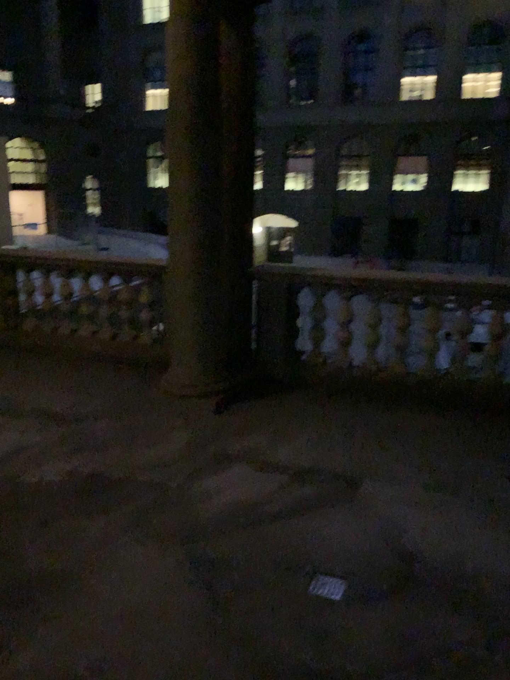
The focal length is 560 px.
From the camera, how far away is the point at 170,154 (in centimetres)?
392

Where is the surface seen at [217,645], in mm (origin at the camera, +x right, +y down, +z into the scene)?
(-133, 1149, 2070)

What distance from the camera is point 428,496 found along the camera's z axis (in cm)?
309

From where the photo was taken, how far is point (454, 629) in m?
2.14

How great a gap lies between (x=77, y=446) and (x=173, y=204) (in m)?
1.78

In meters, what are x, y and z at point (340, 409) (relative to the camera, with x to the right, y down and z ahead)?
(0.66, 0.59, 4.32)

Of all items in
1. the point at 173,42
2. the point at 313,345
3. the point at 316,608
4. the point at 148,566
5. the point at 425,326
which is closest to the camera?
the point at 316,608

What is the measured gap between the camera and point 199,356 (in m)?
4.31

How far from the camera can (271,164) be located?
4668mm

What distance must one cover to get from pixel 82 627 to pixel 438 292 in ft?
10.7

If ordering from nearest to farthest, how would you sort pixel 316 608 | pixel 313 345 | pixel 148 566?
pixel 316 608 < pixel 148 566 < pixel 313 345

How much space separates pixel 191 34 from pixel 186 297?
1.78 m

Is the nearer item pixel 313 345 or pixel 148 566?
pixel 148 566

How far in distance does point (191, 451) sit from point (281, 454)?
576 millimetres

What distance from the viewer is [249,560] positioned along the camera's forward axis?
255 centimetres

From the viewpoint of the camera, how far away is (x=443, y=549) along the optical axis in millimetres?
2639

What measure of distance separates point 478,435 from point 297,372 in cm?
153

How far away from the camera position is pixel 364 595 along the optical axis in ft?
7.65

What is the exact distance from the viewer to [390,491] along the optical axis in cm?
314

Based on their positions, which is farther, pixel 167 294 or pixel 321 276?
pixel 321 276

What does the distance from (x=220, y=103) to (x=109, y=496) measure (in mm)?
2634

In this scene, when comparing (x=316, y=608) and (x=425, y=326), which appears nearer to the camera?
(x=316, y=608)

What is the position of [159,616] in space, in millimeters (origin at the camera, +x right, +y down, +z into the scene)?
(-369, 1109, 2203)
